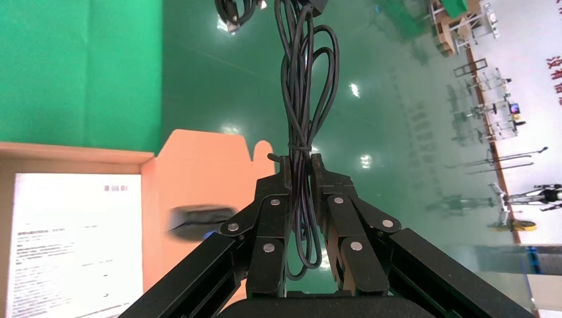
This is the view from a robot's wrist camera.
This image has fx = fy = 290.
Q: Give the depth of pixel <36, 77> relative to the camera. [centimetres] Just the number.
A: 39.3
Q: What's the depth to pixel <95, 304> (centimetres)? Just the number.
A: 38.8
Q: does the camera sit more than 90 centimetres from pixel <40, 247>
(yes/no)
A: no
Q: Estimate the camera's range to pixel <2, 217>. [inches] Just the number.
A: 13.4
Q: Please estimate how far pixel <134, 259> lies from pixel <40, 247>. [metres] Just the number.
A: 0.117
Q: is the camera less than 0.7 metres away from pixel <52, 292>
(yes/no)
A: yes
